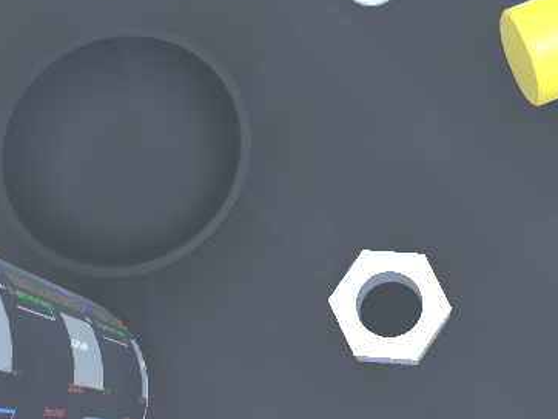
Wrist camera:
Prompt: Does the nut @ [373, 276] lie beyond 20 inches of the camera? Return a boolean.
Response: false

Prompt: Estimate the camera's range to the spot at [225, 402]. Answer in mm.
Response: 277 millimetres

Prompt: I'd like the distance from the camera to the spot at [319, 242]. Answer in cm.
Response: 28.6 centimetres

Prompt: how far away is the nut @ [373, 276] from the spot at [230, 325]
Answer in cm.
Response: 5.1 centimetres

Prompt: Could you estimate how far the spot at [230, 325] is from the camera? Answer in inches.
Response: 11.2 inches

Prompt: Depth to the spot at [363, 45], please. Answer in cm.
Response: 30.2 centimetres

